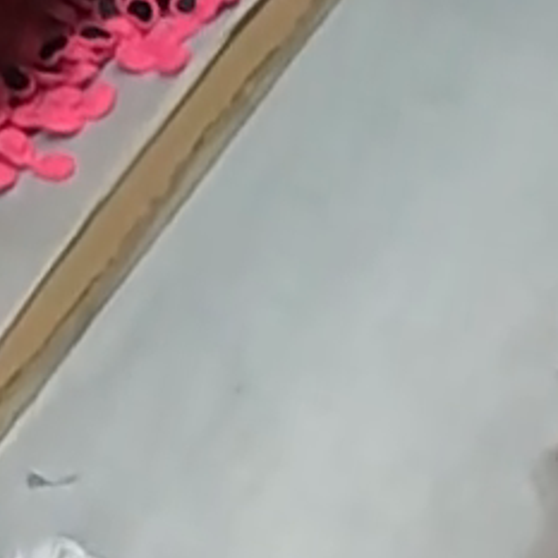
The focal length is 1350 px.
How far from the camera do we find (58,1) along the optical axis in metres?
0.430

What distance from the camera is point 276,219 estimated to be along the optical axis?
0.402 metres

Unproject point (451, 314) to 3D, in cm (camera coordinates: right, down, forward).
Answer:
(4.8, 1.0, 37.2)

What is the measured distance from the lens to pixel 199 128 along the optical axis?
40.2cm

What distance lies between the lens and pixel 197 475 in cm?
34.8

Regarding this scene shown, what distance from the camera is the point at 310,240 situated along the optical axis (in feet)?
1.291

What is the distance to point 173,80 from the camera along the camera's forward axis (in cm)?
41.3

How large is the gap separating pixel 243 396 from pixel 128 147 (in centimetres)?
8.5

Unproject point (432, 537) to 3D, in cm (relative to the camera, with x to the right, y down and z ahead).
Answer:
(3.8, 6.3, 32.9)

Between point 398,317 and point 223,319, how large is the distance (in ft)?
0.161

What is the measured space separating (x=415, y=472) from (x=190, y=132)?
0.408 ft

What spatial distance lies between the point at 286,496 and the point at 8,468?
73 mm

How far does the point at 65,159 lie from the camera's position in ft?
1.304

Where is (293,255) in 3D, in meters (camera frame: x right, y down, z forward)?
(0.004, -0.007, 0.390)

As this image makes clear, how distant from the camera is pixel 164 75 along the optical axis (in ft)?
1.367

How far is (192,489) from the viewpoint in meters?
0.345

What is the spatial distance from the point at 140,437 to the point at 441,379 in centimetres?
8.1

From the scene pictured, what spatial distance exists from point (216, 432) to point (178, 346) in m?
0.034
